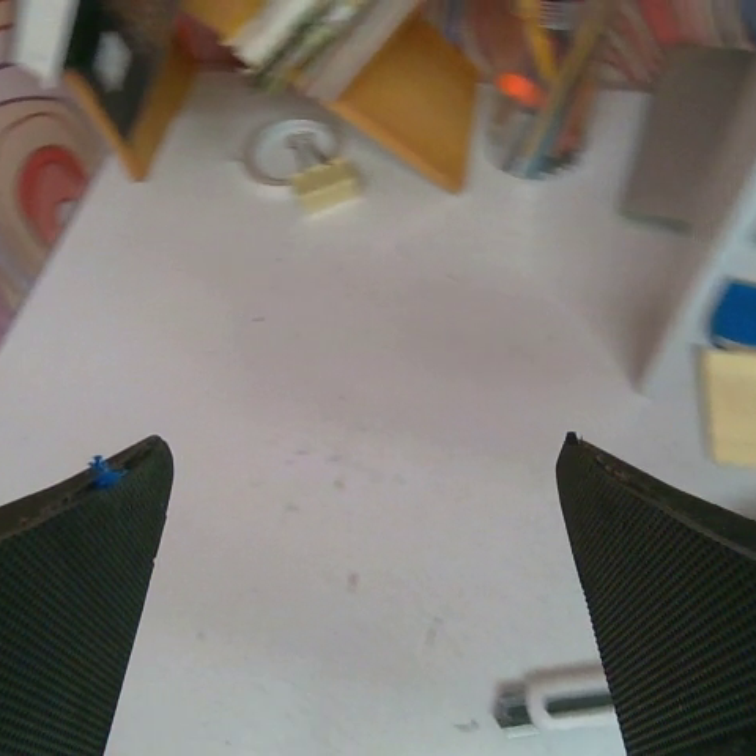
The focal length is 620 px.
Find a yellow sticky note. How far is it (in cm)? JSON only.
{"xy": [745, 385], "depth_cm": 39.8}
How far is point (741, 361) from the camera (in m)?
0.403
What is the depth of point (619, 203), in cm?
49.2
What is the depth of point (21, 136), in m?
0.562
